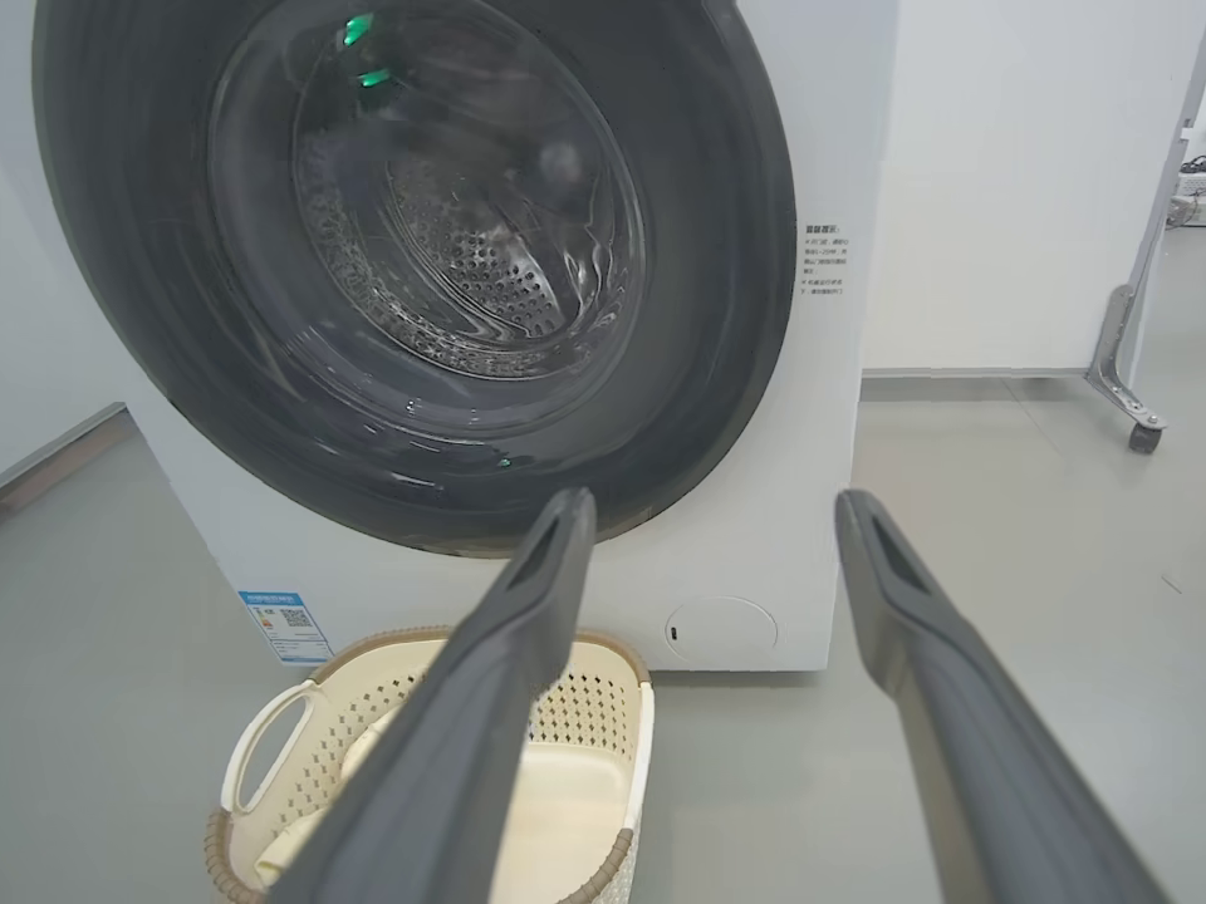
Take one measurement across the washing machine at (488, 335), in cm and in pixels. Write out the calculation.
Real size ≈ 52.7 cm
Edges: (118, 335), (859, 335)
Size in pixels = 859 − 118 = 741 px
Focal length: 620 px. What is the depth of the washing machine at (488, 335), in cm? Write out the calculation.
Depth = focal length × real size / size in pixels = 620 × 52.7 / 741 = 44.1 cm
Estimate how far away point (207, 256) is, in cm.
43.0
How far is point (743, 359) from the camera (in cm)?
40.0
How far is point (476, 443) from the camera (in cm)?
49.3
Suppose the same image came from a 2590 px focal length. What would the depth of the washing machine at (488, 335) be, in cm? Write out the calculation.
Depth = focal length × real size / size in pixels = 2590 × 52.7 / 741 = 184.2 cm
